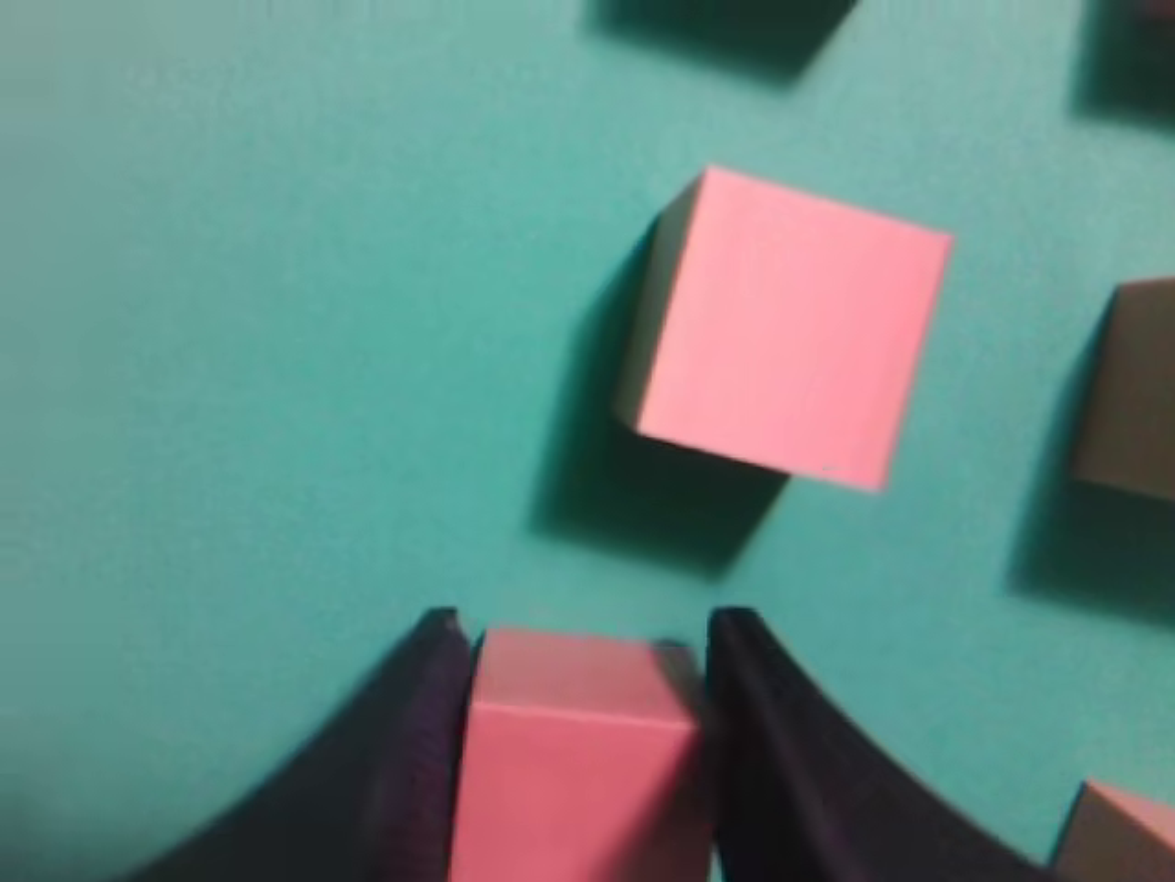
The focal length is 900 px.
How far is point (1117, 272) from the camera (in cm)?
12.5
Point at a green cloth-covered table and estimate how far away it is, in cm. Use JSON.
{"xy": [278, 331], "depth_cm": 11.5}
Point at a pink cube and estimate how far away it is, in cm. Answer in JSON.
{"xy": [579, 761], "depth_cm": 9.5}
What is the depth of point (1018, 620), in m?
0.129
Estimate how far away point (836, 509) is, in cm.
12.4
